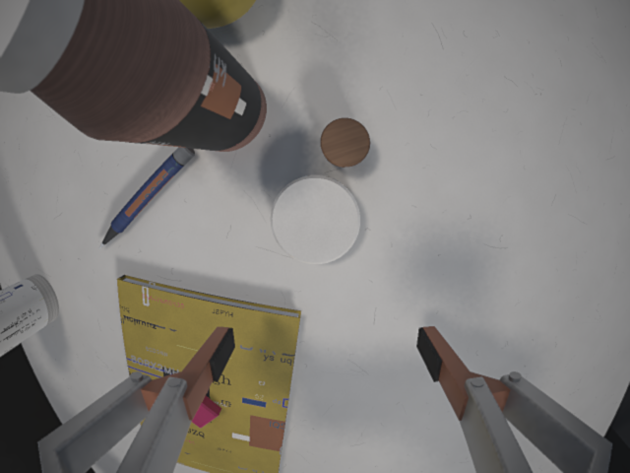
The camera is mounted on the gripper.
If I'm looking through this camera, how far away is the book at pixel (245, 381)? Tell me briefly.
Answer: The camera sees the book at pixel (245, 381) at a depth of 19.6 centimeters.
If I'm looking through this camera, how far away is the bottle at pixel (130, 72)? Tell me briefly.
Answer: The camera sees the bottle at pixel (130, 72) at a depth of 5.6 centimeters.
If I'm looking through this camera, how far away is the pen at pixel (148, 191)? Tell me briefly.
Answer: The camera sees the pen at pixel (148, 191) at a depth of 17.1 centimeters.
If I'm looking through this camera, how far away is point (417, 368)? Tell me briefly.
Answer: The camera sees point (417, 368) at a depth of 19.9 centimeters.
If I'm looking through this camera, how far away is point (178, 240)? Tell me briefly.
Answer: The camera sees point (178, 240) at a depth of 18.7 centimeters.
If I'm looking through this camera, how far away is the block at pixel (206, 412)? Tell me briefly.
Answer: The camera sees the block at pixel (206, 412) at a depth of 19.1 centimeters.
